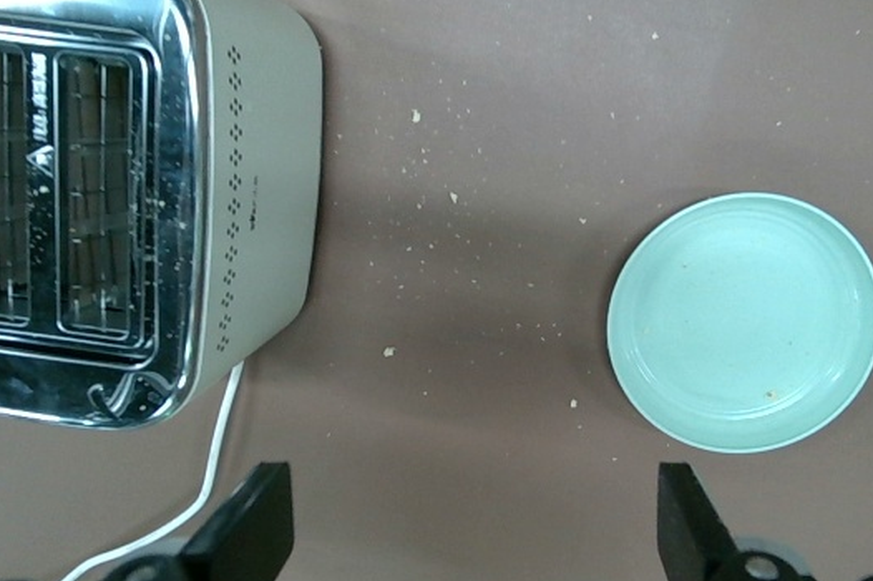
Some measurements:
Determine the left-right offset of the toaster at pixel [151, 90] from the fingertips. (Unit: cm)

16.0 to the left

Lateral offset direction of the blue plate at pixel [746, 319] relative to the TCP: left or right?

right

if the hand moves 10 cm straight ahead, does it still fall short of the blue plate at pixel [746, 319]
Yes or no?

Yes.

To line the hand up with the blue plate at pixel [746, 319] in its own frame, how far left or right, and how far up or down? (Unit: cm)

18.3 to the right, 3.0 down

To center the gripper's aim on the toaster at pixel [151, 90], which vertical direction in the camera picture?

up

